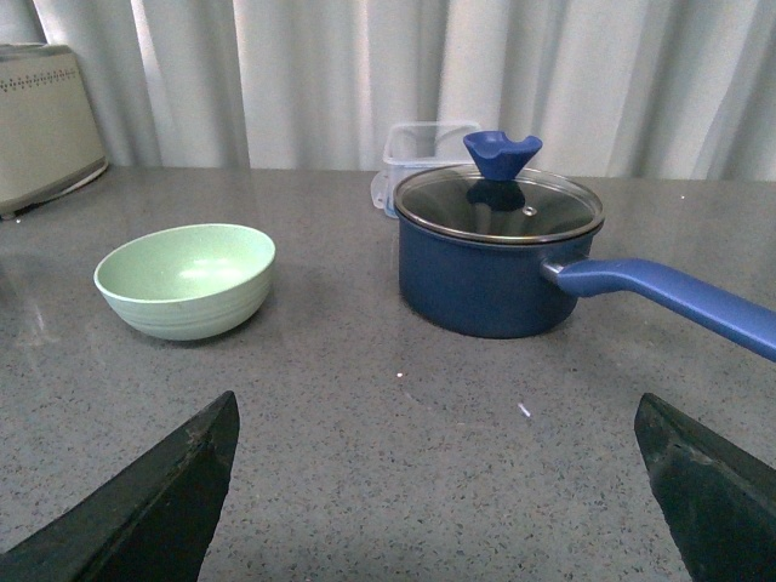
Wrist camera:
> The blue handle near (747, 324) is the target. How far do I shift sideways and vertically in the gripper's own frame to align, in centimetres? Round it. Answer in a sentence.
To line the gripper up with the blue handle near (747, 324) in its own frame, it should move 17 centimetres to the right and 6 centimetres down.
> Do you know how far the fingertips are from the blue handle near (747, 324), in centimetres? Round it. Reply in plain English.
Straight-line range from the fingertips to the blue handle near (747, 324): 22 centimetres.
